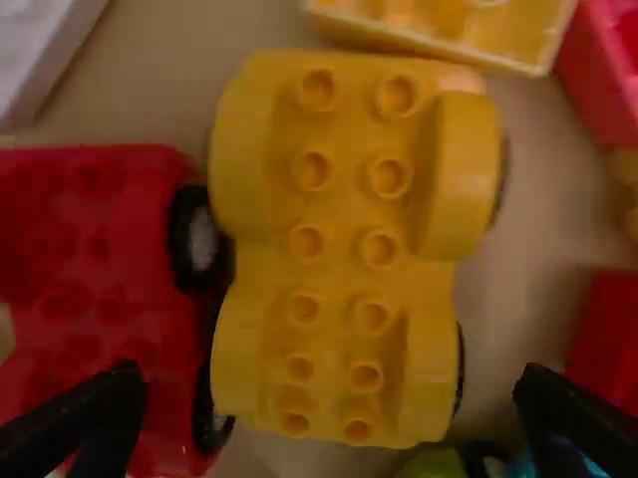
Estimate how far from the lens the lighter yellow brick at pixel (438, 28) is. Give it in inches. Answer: 3.0 in.
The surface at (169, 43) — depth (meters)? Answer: 0.102 m.
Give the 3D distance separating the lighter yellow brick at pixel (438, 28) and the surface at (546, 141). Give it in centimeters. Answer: 4.4 cm.
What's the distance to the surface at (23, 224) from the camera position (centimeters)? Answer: 9.1 cm.
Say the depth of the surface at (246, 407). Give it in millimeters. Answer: 82 mm.
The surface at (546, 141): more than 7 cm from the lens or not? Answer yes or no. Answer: Yes.
